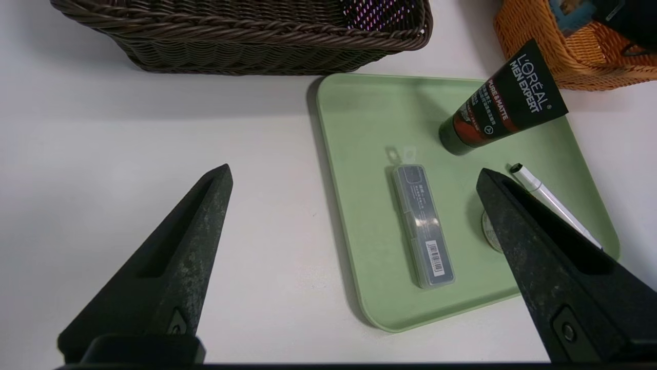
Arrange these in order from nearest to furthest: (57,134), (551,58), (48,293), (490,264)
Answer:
(48,293) → (57,134) → (490,264) → (551,58)

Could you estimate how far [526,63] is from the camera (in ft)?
0.988

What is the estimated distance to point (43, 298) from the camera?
0.227 m

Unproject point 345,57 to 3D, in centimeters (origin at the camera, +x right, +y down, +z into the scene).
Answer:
(1.7, -12.4, 31.7)

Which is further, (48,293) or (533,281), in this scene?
(48,293)

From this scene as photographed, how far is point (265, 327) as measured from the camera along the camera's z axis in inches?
10.55

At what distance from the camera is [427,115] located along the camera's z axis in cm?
40.1

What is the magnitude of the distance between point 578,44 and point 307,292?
0.634m

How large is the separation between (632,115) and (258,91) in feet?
2.101

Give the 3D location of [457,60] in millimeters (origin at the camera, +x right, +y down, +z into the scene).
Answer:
(181, -176, 459)

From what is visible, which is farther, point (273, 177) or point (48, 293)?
point (273, 177)

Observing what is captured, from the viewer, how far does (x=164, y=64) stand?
0.287 m

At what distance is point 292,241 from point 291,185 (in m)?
0.054

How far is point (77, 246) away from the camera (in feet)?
0.798

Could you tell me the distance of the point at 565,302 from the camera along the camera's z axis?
76mm

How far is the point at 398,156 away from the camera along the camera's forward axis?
0.366 m

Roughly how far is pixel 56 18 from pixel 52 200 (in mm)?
170

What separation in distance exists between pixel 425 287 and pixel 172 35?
0.972 feet

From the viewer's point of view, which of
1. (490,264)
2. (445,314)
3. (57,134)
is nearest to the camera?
(57,134)

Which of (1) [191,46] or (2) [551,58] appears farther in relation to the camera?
(2) [551,58]

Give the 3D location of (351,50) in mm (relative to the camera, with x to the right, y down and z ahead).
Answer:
(21, -121, 291)

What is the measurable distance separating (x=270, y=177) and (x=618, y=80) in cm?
54.0

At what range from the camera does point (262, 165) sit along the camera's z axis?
312 mm
